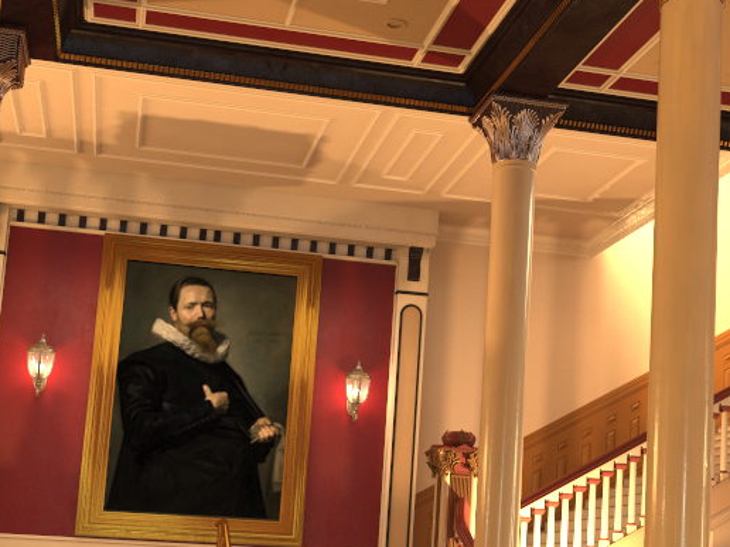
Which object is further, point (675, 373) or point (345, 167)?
point (345, 167)

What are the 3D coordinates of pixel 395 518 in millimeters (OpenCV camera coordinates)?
(414, 2850, 14115)

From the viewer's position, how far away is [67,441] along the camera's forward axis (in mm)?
13690

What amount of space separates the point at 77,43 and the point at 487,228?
6711 mm

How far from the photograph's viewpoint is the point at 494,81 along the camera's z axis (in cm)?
1008

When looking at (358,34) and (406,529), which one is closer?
(358,34)

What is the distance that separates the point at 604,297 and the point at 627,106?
516cm

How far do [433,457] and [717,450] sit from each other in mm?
4654

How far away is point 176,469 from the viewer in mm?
13830

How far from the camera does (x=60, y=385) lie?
45.3 feet

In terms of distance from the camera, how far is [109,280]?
14.1 metres

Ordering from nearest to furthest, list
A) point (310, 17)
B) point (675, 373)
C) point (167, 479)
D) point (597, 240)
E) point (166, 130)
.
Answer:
point (675, 373) → point (310, 17) → point (166, 130) → point (167, 479) → point (597, 240)

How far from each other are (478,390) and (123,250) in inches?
180

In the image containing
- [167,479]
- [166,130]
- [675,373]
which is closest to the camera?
[675,373]

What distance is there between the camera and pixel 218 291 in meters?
14.4

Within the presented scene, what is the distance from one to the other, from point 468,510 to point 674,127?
4738mm

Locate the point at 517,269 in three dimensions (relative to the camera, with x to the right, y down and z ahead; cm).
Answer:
(124, -3, 991)

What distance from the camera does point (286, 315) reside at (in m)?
14.5

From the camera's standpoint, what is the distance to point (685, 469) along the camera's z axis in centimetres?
643

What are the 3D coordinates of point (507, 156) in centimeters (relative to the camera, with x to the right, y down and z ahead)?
(116, -95, 1015)

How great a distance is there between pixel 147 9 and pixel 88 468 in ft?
19.4

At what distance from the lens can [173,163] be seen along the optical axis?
1359cm

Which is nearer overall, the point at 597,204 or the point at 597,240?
the point at 597,204
